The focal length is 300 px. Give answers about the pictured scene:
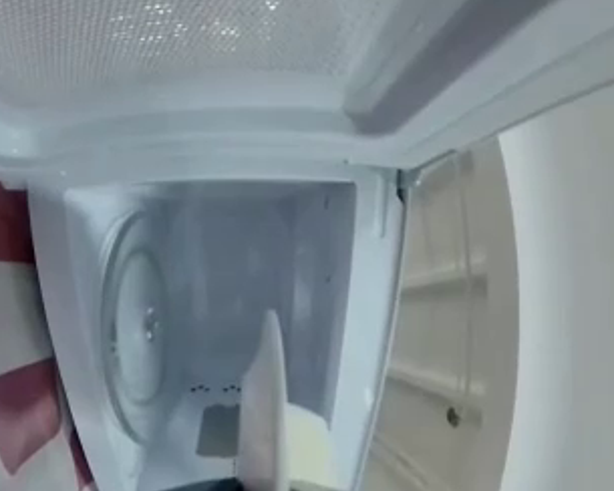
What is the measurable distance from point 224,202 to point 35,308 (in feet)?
0.95

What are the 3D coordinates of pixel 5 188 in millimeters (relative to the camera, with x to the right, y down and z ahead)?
(-188, -52, 143)

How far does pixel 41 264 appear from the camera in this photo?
157 millimetres

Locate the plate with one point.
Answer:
(260, 421)

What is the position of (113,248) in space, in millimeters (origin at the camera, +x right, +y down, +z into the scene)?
(-156, -4, 220)

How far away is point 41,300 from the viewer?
174mm

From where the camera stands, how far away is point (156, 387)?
0.29 m

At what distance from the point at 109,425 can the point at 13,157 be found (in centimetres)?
20.7

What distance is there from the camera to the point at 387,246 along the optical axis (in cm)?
20.3

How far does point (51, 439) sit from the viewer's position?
0.489ft

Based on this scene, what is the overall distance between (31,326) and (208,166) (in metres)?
0.17

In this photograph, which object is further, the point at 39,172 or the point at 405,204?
the point at 405,204

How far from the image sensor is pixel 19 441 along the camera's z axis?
0.379 feet

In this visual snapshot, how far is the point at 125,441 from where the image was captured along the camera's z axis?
200 millimetres

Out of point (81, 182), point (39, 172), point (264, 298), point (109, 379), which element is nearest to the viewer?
point (39, 172)

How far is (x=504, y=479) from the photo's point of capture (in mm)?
1134

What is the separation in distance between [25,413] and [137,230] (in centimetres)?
19.9

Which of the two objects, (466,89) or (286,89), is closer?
(466,89)
